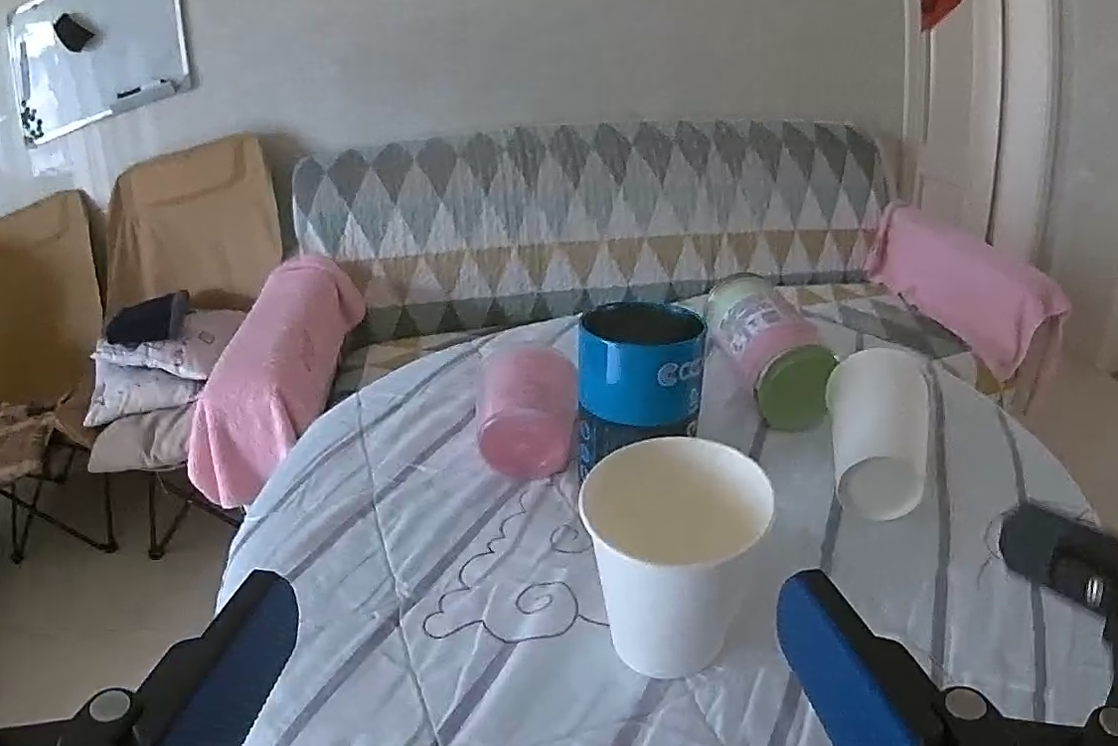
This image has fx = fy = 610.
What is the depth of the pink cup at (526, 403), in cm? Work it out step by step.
Physical size ≈ 8.1 cm
Opposite edges: (524, 479), (529, 347)
Size in pixels = √((529 - 524)² + (479 - 347)²) = 132 px
Depth = focal length × physical size / size in pixels = 610 × 8.1 / 132 = 37.4 cm
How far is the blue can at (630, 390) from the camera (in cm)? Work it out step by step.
Physical size ≈ 5.9 cm
Opposite edges: (579, 390), (701, 390)
Size in pixels = 701 - 579 = 122 px
Depth = focal length × physical size / size in pixels = 610 × 5.9 / 122 = 29.5 cm
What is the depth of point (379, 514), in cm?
34.2
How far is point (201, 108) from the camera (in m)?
1.249
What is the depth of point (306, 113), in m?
1.314
